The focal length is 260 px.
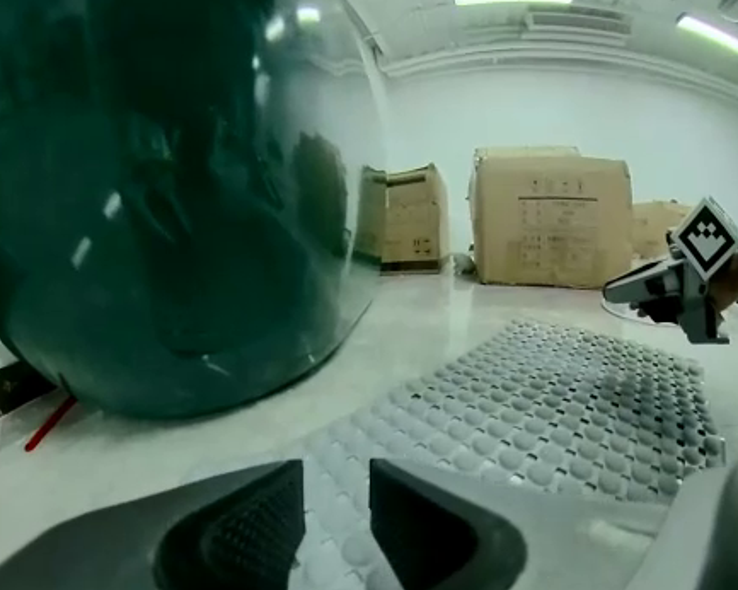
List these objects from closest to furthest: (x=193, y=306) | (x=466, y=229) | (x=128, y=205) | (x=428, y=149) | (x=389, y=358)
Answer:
(x=128, y=205) < (x=193, y=306) < (x=389, y=358) < (x=466, y=229) < (x=428, y=149)

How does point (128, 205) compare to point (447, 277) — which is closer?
point (128, 205)

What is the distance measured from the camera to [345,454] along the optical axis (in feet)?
0.660

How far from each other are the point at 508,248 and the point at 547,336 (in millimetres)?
539

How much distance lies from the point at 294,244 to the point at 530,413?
12.63 inches

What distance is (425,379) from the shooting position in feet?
1.047

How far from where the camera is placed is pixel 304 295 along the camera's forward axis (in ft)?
1.042

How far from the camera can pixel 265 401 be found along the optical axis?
28.3 cm

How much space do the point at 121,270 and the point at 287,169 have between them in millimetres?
197

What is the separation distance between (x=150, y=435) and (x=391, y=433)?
278 millimetres

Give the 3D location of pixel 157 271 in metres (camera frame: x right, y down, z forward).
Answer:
(-0.194, -0.028, 0.194)

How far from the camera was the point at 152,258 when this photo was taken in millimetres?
189

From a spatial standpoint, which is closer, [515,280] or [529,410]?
[529,410]

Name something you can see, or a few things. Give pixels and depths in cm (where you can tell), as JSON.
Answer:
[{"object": "dark green bathtub", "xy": [108, 150]}, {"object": "mat", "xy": [553, 398], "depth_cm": 25.6}]

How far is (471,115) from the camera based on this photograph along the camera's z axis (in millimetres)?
2897

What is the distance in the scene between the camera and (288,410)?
266 mm

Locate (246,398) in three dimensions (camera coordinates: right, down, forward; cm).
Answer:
(-14.8, 12.4, 27.2)

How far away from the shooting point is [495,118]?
2.829m
